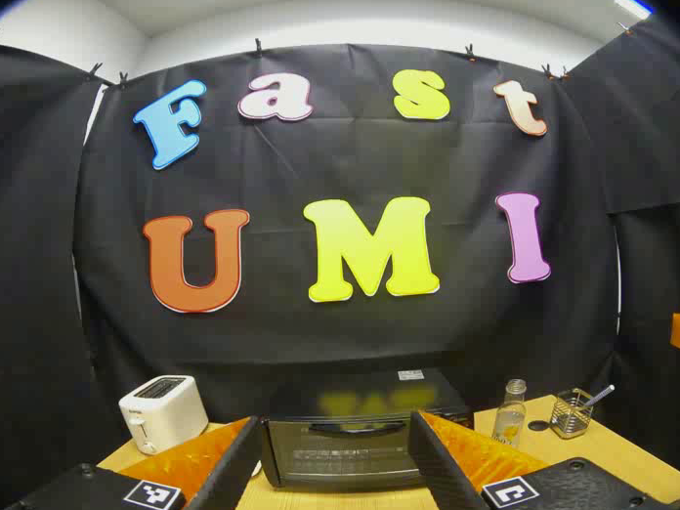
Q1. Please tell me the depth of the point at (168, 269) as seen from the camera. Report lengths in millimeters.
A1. 731

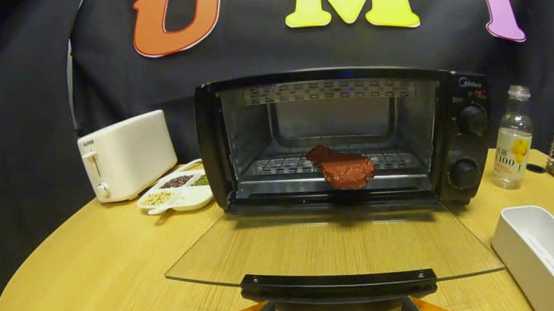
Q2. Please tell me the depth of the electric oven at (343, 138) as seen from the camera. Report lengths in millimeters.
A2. 470

